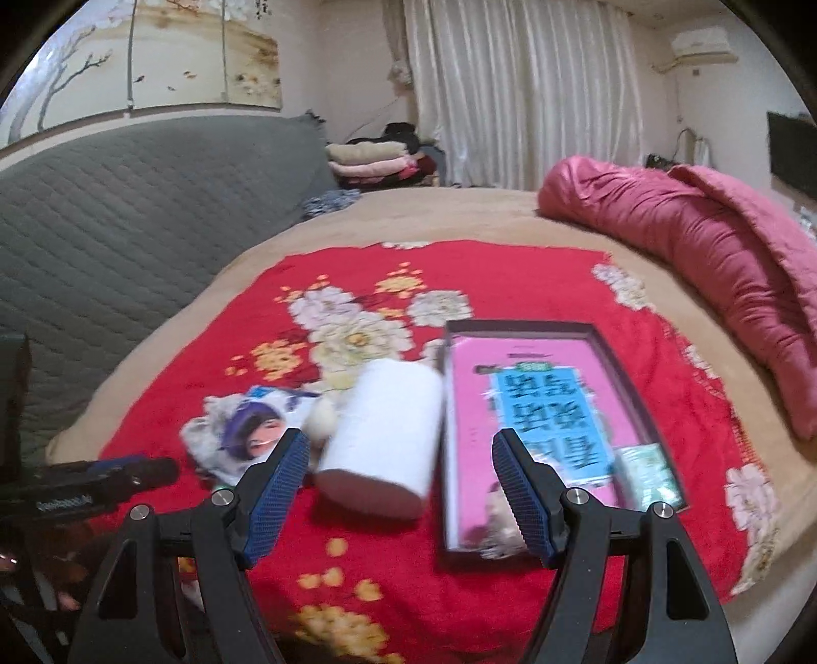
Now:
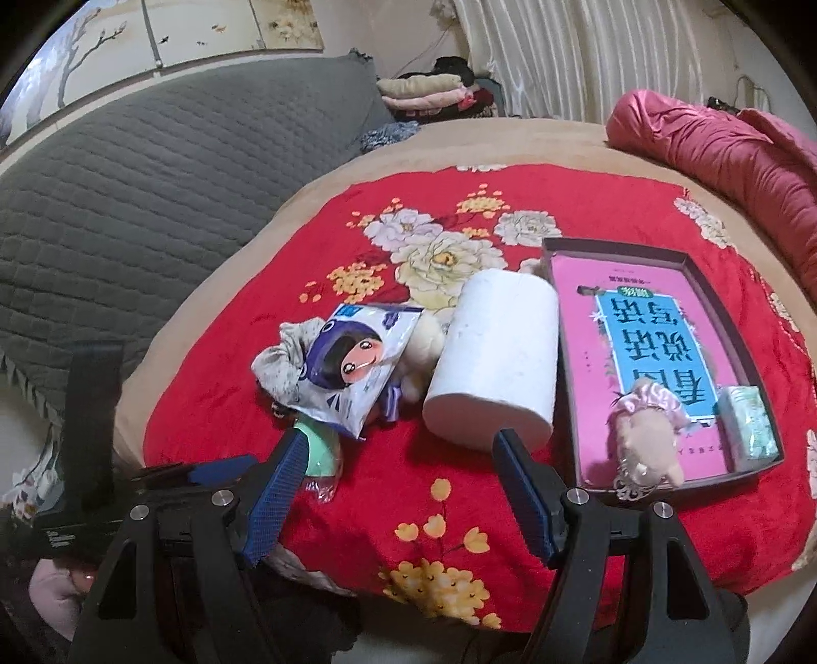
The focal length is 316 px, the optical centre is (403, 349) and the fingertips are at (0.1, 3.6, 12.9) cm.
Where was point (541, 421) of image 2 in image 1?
[413, 494]
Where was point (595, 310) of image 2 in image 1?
[488, 388]
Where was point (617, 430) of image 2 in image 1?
[490, 499]
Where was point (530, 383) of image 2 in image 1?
[405, 462]
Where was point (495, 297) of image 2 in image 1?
[379, 386]
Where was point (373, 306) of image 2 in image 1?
[280, 388]
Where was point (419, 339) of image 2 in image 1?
[316, 421]
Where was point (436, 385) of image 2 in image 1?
[324, 461]
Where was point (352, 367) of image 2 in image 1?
[257, 443]
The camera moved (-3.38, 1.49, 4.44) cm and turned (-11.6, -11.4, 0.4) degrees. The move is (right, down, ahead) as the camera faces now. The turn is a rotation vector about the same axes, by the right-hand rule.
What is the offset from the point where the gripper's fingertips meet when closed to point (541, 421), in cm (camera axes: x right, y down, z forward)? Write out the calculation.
In image 1: (413, 494)
Lens distortion: too large to triangulate
Depth by eye ≈ 17.4 cm
Right of the camera ≈ 8.3 cm
Down from the camera ≈ 4.3 cm
From the fingertips = (right, down, depth) − fingertips = (8.3, 4.3, 17.4) − (0.1, 3.6, 12.9) = (8.2, 0.7, 4.5) cm
Is that point where the fingertips would close? no
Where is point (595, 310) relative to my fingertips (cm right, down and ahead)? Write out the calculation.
In image 1: (488, 388)
Lens distortion: too large to triangulate
Depth by eye ≈ 28.7 cm
Right of the camera ≈ 20.3 cm
Down from the camera ≈ -4.2 cm
From the fingertips = (right, down, depth) − fingertips = (20.3, -4.2, 28.7) − (0.1, 3.6, 12.9) = (20.2, -7.8, 15.8) cm
Is that point where the fingertips would close? no
